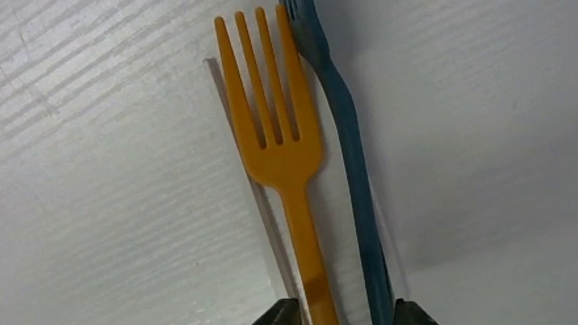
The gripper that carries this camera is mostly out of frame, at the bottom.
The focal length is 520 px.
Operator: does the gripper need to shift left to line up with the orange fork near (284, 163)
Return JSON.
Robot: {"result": true}
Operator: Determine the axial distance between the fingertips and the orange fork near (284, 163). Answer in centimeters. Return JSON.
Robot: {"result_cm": 3.0}
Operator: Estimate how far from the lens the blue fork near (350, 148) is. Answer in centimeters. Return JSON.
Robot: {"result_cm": 14.7}
